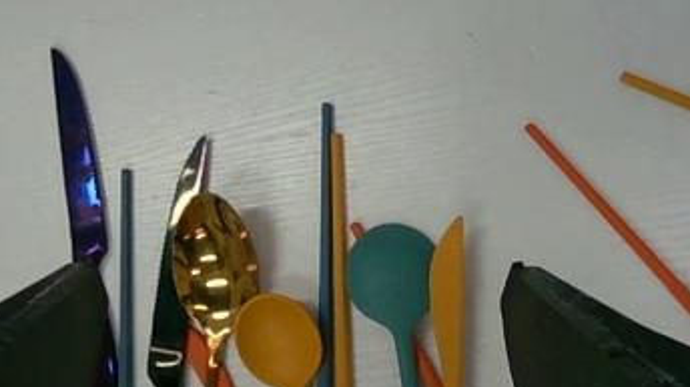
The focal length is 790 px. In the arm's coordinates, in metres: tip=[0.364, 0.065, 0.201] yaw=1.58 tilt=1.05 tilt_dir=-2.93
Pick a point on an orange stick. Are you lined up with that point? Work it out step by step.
Orange stick: pixel (644, 249)
Spot straight below the gripper: (457, 289)
Offset right in the picture ≈ 0.072 m
Offset up in the picture ≈ 0.014 m
Picture right, in the arm's axes = (cos(yaw), sin(yaw)) = (cos(1.58), sin(1.58)) = (-0.009, 1.000)
Picture up, in the arm's axes = (-sin(yaw), cos(yaw)) = (-1.000, -0.009)
Move = offset right * picture right + offset up * picture up = 0.072 * (-0.009, 1.000) + 0.014 * (-1.000, -0.009) = (-0.015, 0.072) m
Target = tip + move = (0.364, 0.065) + (-0.015, 0.072) = (0.349, 0.137) m
Distance to move = sqrt((-0.015)^2 + 0.072^2) = 0.074 m
Lined up (within 0.02 m)? 0.074 >= 0.02, so no
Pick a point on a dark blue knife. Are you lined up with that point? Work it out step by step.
Dark blue knife: pixel (81, 175)
Spot straight below the gripper: (457, 289)
Offset right in the picture ≈ -0.191 m
Offset up in the picture ≈ 0.059 m
Picture right, in the arm's axes = (cos(yaw), sin(yaw)) = (cos(1.58), sin(1.58)) = (-0.009, 1.000)
Picture up, in the arm's axes = (-sin(yaw), cos(yaw)) = (-1.000, -0.009)
Move = offset right * picture right + offset up * picture up = -0.191 * (-0.009, 1.000) + 0.059 * (-1.000, -0.009) = (-0.057, -0.192) m
Target = tip + move = (0.364, 0.065) + (-0.057, -0.192) = (0.307, -0.127) m
Distance to move = sqrt((-0.057)^2 + (-0.192)^2) = 0.200 m
Lined up (within 0.02 m)? 0.200 >= 0.02, so no
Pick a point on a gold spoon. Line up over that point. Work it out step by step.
Gold spoon: pixel (211, 275)
Spot straight below the gripper: (457, 289)
Offset right in the picture ≈ -0.105 m
Offset up in the picture ≈ 0.006 m
Picture right, in the arm's axes = (cos(yaw), sin(yaw)) = (cos(1.58), sin(1.58)) = (-0.009, 1.000)
Picture up, in the arm's axes = (-sin(yaw), cos(yaw)) = (-1.000, -0.009)
Move = offset right * picture right + offset up * picture up = -0.105 * (-0.009, 1.000) + 0.006 * (-1.000, -0.009) = (-0.005, -0.105) m
Target = tip + move = (0.364, 0.065) + (-0.005, -0.105) = (0.359, -0.040) m
Distance to move = sqrt((-0.005)^2 + (-0.105)^2) = 0.105 m
Already lined up (within 0.02 m)? 0.105 >= 0.02, so no
